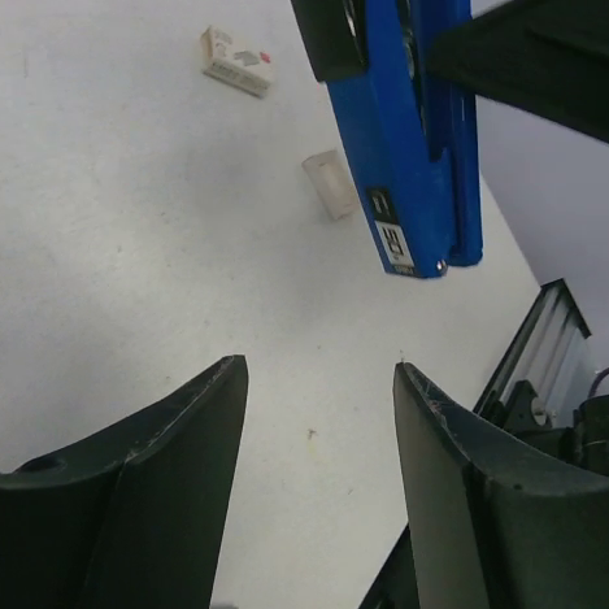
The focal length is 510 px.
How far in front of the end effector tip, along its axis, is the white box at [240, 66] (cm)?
28.0 centimeters
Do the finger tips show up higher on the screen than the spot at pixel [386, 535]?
yes
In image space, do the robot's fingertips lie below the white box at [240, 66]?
yes
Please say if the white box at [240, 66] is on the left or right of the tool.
left
